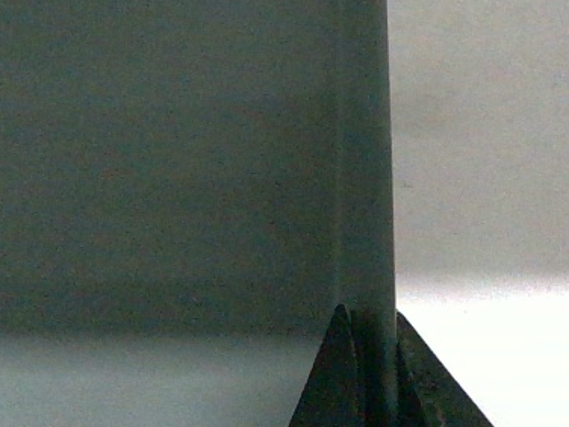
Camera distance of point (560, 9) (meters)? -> approximately 0.239 m
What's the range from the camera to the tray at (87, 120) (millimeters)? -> approximately 130 mm
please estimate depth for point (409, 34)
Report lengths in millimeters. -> approximately 241 mm
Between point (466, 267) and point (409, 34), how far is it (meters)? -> approximately 0.104 m
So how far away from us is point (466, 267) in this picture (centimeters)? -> approximately 19.0 cm
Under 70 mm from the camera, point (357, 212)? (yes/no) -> no
